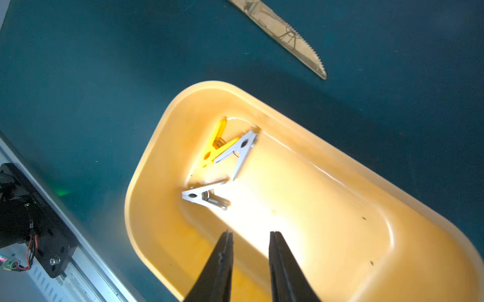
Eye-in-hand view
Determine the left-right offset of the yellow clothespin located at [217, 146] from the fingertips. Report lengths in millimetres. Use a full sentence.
The horizontal offset in the image from the tool tip to the yellow clothespin located at [217, 146] is 34 millimetres left.

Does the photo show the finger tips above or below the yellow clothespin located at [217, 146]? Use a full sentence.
The finger tips appear below the yellow clothespin located at [217, 146] in the photo.

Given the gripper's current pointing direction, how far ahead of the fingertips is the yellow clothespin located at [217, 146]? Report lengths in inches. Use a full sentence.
Ignoring sideways offset, the yellow clothespin located at [217, 146] is ahead of the fingertips along the gripper's pointing direction by 4.5 inches.

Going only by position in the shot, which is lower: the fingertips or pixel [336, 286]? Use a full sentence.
Pixel [336, 286] is lower in the shot.

